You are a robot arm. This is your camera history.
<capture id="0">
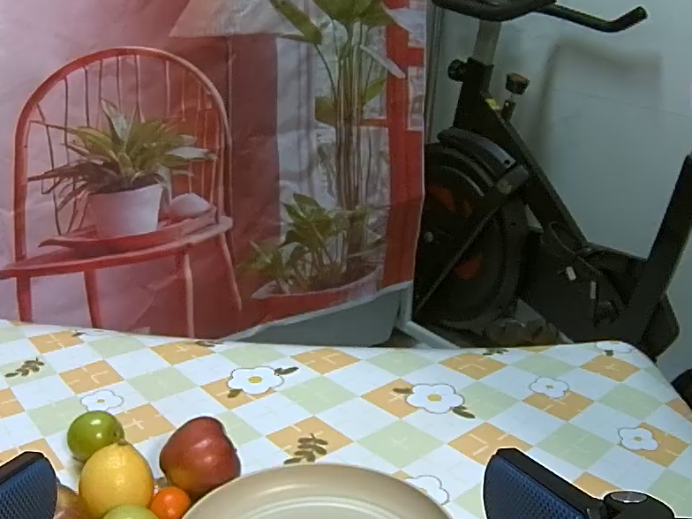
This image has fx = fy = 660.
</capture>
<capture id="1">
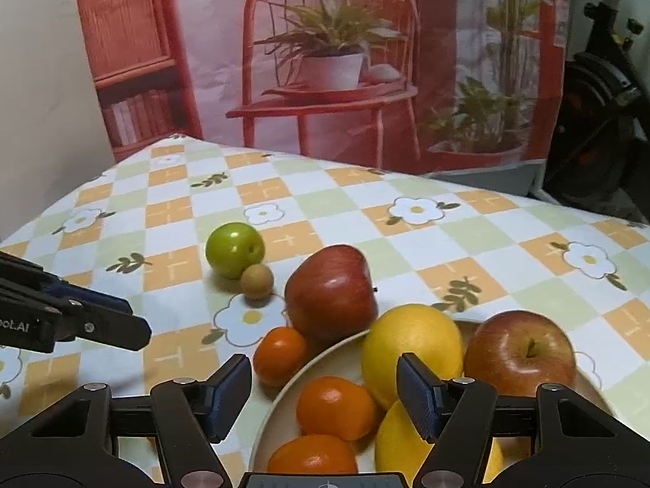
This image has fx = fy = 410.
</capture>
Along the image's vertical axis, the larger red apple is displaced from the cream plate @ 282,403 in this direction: up.
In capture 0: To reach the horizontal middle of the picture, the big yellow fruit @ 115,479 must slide right.
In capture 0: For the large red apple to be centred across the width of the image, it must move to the right.
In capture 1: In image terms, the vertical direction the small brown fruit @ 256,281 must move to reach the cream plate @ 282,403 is down.
